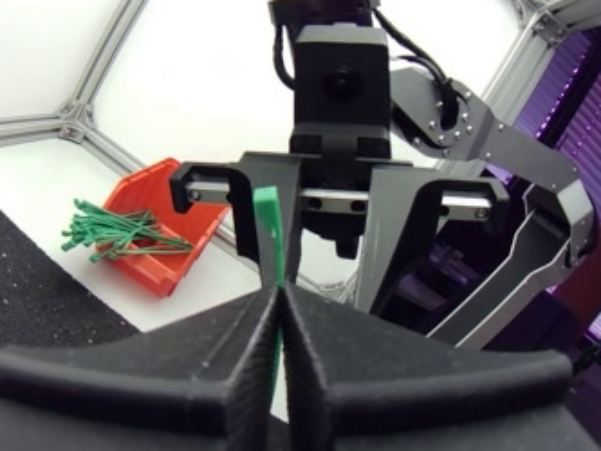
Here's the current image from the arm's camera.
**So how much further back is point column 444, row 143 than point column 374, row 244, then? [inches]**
5 inches

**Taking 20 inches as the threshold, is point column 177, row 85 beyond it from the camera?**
Yes

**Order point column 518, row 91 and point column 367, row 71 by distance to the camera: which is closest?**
Point column 367, row 71

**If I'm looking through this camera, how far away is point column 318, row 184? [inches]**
7 inches

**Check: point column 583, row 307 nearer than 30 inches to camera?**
No

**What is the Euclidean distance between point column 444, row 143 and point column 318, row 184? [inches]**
5 inches

